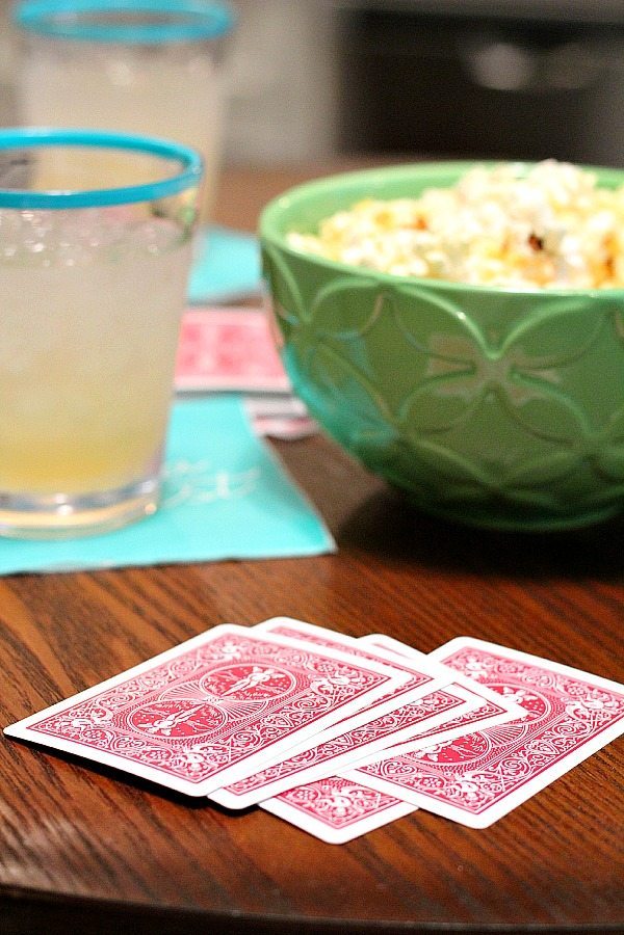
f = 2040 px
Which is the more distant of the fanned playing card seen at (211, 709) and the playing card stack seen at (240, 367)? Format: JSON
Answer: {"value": "playing card stack"}
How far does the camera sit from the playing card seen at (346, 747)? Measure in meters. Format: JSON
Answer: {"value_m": 0.520}
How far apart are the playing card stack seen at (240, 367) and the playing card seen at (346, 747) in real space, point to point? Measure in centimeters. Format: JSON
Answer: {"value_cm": 28.6}
